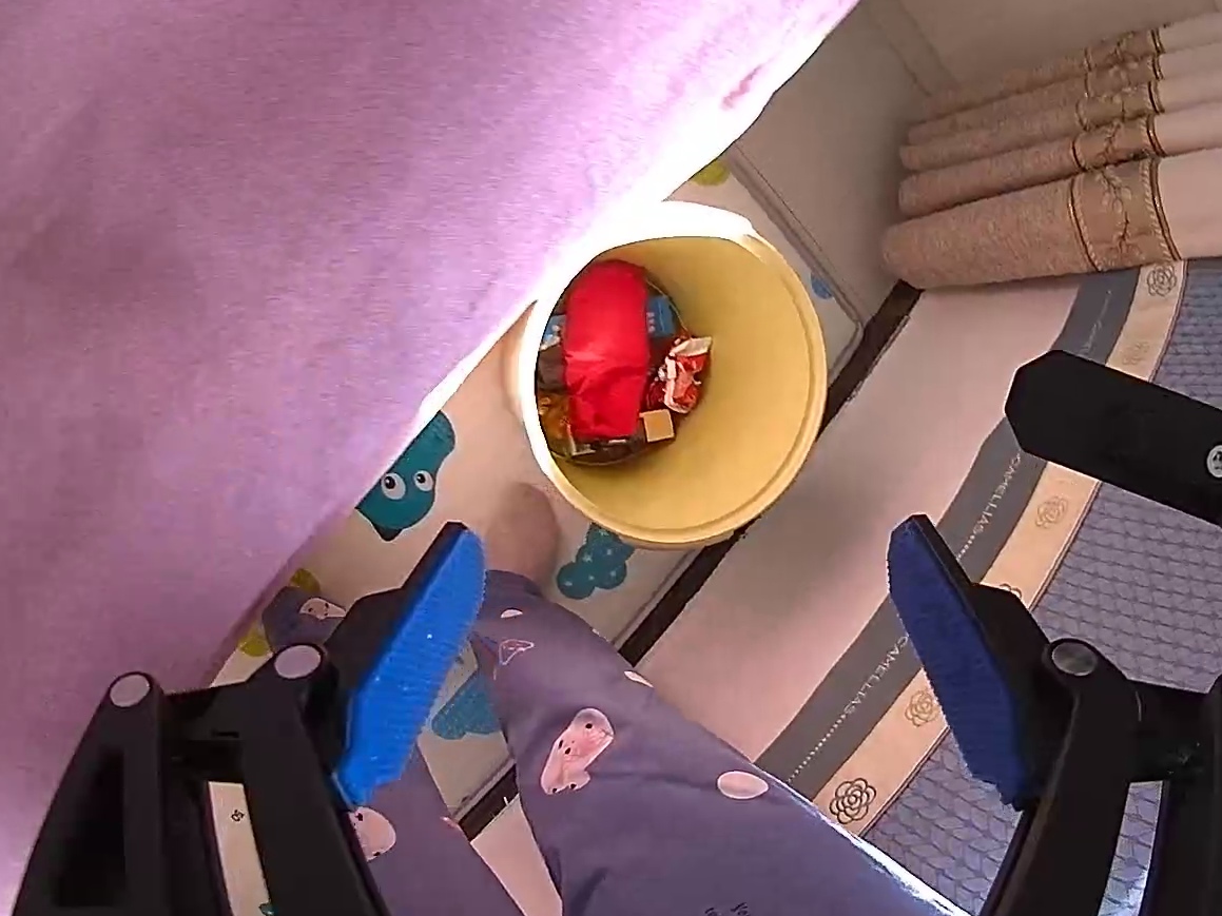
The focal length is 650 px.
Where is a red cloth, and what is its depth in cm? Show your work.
Pixel: (604, 336)
Edges: (563, 352), (648, 348)
Span in pixels = sqrt((648 - 563)**2 + (352 - 348)**2) = 85 px
True span ~ 9.3 cm
Depth = focal length * true span / span in pixels = 650 * 9.3 / 85 = 71.1 cm
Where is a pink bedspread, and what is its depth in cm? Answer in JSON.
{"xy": [264, 7], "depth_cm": 17.4}
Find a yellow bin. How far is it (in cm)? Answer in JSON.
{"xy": [750, 431], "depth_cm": 66.1}
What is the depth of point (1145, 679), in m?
0.316
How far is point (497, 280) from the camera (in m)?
0.243
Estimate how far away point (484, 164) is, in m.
0.223
